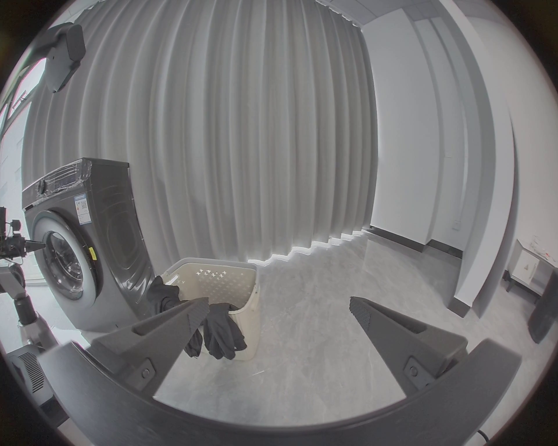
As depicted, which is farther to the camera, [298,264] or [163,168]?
[298,264]

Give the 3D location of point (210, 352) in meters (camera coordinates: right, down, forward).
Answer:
(-0.193, 0.366, 0.321)

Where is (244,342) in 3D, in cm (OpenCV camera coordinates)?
(-10.6, 36.1, 37.6)

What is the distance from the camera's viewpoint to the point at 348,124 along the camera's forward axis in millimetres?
1166

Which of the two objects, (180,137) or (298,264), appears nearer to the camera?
(180,137)

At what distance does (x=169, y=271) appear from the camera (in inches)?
20.46

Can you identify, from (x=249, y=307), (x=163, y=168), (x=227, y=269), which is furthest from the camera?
(x=163, y=168)

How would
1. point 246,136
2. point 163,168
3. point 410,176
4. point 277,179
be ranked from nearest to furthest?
point 163,168
point 246,136
point 277,179
point 410,176

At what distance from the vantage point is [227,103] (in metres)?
0.762

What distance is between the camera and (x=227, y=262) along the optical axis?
1.977 feet

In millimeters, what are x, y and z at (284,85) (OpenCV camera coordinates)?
(37, -983, 851)

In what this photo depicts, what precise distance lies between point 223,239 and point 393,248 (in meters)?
1.601

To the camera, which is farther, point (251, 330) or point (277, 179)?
point (277, 179)

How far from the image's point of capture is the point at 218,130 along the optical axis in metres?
0.823

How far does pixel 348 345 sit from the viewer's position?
517 mm

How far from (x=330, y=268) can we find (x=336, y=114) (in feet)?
4.335

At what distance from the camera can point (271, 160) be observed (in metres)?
1.015

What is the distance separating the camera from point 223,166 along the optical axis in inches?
35.30

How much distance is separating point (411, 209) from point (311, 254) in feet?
3.800

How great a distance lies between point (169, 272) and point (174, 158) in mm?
656

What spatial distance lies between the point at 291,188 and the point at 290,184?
2.8 cm

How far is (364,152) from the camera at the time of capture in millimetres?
1396

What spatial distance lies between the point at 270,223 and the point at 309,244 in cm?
44.8
